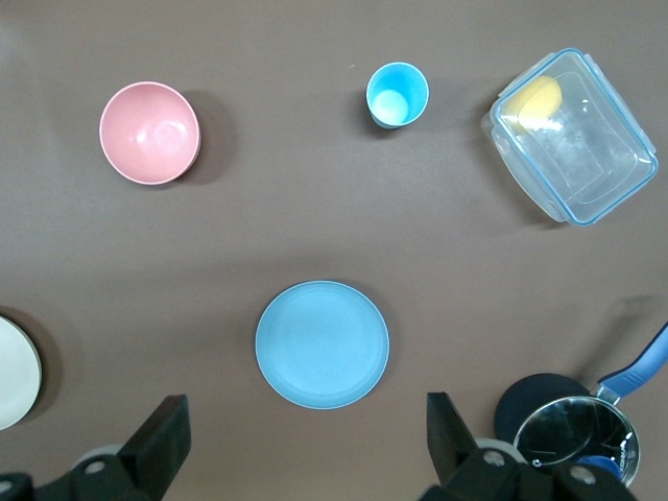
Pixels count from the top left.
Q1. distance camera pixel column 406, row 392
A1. The distance from the camera to pixel column 406, row 392 is 62.9 centimeters.

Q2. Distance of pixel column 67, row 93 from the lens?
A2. The z-distance from the camera to pixel column 67, row 93 is 58.9 centimeters.

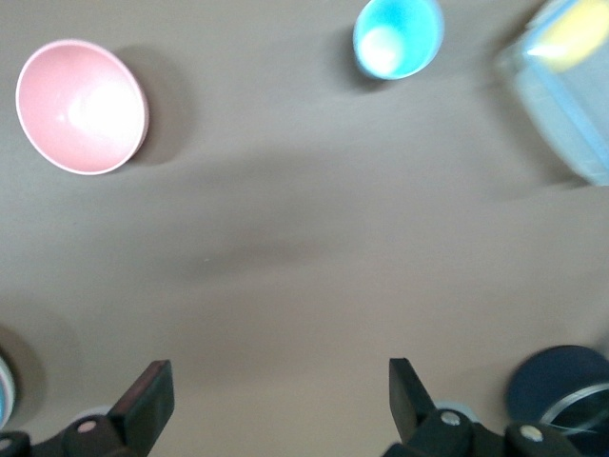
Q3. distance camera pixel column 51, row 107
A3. The distance from the camera to pixel column 51, row 107 is 41.2 centimeters.

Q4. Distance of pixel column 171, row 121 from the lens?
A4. The z-distance from the camera to pixel column 171, row 121 is 43.9 centimeters.

